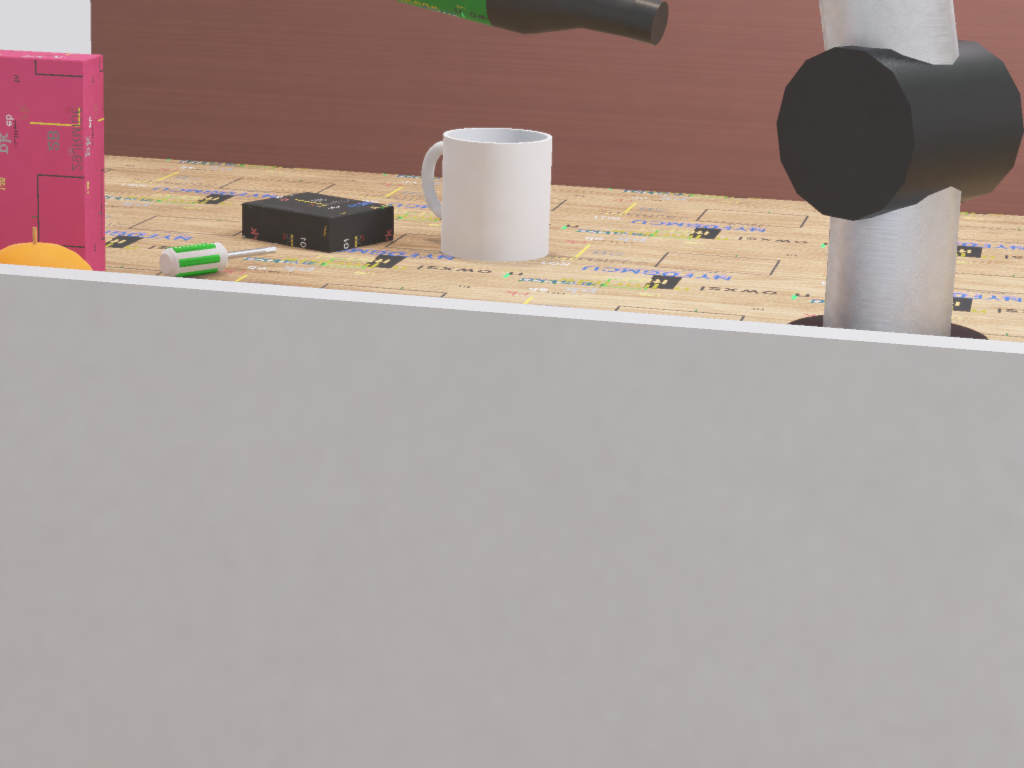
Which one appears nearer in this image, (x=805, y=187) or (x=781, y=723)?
(x=781, y=723)

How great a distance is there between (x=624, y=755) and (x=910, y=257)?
0.497 m

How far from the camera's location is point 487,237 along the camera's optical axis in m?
1.808

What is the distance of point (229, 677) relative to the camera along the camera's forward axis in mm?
1026

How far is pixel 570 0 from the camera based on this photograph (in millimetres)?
1596

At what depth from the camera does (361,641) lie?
3.308ft

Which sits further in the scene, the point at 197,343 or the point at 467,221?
the point at 467,221

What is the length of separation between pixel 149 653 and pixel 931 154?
57.0cm

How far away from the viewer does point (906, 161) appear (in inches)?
52.91

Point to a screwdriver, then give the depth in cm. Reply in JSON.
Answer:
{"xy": [202, 258], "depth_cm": 171.4}

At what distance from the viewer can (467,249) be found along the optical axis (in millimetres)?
1815

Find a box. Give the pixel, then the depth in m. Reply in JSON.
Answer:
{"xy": [318, 222], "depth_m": 1.825}

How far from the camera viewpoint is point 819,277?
1790 millimetres

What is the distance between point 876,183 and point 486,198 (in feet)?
1.628

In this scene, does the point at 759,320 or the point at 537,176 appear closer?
the point at 759,320

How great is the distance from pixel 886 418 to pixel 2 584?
1.295ft

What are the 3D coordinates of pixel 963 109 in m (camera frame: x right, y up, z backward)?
(0.262, 0.159, -1.371)

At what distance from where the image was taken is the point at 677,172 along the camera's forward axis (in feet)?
7.050

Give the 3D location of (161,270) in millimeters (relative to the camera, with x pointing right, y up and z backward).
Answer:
(-254, 82, -1712)
